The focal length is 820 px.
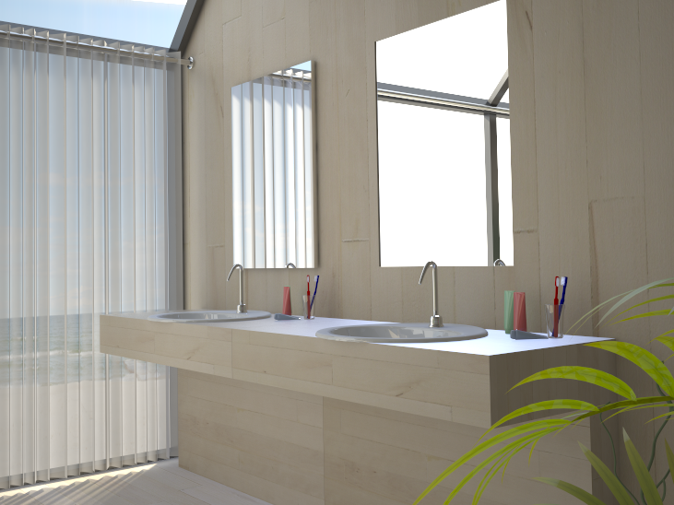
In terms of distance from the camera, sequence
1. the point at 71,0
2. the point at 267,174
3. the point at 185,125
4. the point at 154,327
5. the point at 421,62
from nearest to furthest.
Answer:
the point at 421,62
the point at 154,327
the point at 267,174
the point at 185,125
the point at 71,0

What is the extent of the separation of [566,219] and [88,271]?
240 cm

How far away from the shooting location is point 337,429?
3.09m

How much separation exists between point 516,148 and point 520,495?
41.4 inches

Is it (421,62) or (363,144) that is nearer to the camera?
(421,62)

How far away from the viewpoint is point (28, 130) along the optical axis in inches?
148

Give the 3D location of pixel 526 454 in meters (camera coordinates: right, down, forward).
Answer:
(0.55, 0.59, 2.38)

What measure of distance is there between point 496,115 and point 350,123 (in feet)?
2.47

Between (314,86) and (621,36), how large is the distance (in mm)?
1454

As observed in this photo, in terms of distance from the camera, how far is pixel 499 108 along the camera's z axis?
2624 mm

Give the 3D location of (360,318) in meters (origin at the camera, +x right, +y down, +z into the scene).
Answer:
(0.09, 0.26, 3.19)

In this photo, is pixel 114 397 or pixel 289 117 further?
pixel 114 397

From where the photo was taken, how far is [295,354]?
103 inches

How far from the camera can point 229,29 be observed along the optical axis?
156 inches

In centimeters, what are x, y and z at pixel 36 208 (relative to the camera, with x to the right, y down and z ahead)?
(-139, -20, 381)

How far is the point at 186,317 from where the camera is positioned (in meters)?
3.70

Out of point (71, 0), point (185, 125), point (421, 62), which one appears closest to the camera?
point (421, 62)

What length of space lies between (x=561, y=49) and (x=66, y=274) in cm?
249

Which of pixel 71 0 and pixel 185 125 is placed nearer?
pixel 185 125

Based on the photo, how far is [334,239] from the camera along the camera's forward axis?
3316 mm

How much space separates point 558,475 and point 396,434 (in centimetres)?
67

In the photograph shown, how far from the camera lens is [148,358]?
3.45 meters

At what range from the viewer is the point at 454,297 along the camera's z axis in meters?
2.79
